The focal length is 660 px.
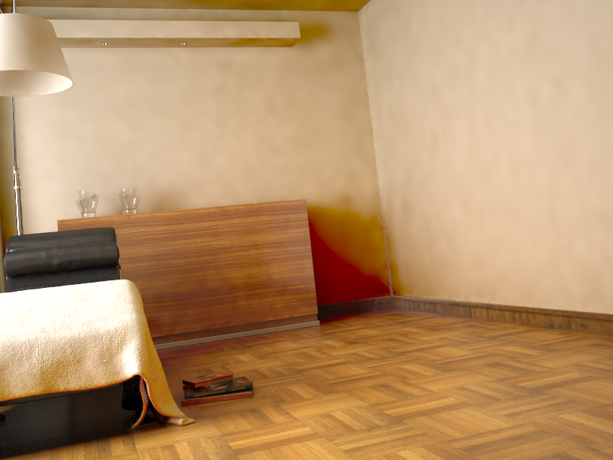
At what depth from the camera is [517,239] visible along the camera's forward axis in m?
3.76

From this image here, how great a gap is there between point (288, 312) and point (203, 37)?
209cm

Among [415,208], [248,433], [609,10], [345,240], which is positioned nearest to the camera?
[248,433]

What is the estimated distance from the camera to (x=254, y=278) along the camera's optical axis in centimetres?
462

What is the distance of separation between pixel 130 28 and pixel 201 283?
1.88m

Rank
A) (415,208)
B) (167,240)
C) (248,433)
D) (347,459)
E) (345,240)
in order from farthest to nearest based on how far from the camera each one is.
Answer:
1. (345,240)
2. (415,208)
3. (167,240)
4. (248,433)
5. (347,459)

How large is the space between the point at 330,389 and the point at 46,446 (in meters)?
1.04

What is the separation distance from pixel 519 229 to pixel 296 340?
4.86ft

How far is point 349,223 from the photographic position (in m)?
5.34

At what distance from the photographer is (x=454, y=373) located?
2.71 metres

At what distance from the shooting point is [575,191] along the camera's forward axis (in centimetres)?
327

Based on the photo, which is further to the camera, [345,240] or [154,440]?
[345,240]

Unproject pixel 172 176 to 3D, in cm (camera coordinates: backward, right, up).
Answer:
(-492, -100, 40)

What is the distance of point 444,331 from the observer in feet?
12.6

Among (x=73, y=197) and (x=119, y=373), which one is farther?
(x=73, y=197)

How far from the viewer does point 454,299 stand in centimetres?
450

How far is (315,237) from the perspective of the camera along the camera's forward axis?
5241 mm

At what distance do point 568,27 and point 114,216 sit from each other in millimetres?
2944

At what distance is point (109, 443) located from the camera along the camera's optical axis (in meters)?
2.24

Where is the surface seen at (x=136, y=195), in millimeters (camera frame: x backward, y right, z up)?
(-4505, -1152, 233)

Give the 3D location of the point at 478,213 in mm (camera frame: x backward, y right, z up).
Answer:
(-4100, 1067, 105)

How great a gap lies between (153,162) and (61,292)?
241 centimetres

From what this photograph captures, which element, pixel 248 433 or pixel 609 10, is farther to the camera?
pixel 609 10
